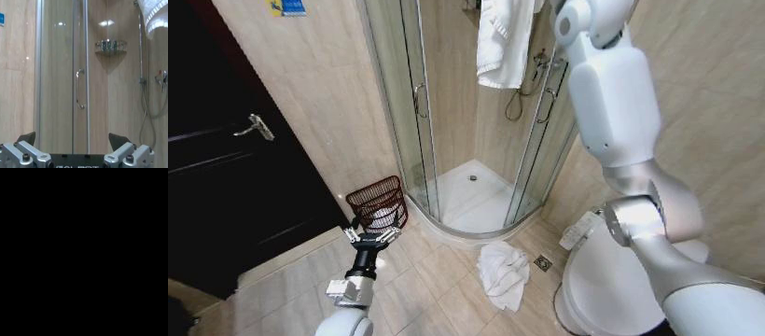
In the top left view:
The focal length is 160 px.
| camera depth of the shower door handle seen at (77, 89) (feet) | 2.6 |
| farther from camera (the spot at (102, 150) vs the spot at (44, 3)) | spot at (102, 150) |
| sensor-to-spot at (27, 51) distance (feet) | 3.4 |
